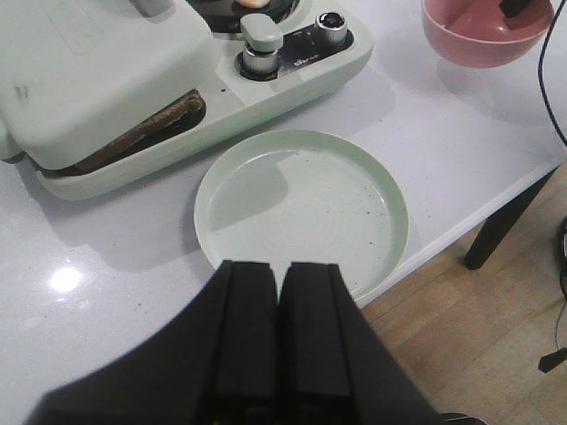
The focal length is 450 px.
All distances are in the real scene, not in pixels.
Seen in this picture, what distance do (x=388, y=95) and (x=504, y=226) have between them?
0.699 meters

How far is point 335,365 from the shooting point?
0.077m

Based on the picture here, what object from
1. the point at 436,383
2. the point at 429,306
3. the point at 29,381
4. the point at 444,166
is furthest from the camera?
the point at 429,306

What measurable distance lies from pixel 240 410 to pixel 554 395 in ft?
4.245

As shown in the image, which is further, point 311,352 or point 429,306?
point 429,306

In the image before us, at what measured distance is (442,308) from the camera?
1.208 meters

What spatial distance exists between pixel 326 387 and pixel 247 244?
31.1 centimetres

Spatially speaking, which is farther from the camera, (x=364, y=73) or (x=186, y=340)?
(x=364, y=73)

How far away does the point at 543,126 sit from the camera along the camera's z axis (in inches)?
19.21

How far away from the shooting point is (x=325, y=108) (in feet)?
1.583

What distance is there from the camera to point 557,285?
1260mm

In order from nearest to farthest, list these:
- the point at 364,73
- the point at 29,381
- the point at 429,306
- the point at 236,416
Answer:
the point at 236,416 < the point at 29,381 < the point at 364,73 < the point at 429,306

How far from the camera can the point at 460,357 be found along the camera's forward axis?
45.03 inches

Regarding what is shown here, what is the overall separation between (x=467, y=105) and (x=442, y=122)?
0.044 m

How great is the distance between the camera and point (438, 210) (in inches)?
16.47

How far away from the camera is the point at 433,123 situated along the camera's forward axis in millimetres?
481

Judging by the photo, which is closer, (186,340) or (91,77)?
(186,340)

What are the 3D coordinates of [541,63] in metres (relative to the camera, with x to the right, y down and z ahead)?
(0.293, -0.169, 0.506)

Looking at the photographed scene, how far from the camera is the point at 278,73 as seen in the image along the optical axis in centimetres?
42.0

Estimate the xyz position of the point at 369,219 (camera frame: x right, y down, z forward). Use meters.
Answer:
(0.077, 0.006, 0.401)

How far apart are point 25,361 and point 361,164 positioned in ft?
1.039

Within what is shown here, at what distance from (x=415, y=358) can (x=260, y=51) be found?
957 mm

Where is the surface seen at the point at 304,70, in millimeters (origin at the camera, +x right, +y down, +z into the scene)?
(20, -137, 426)
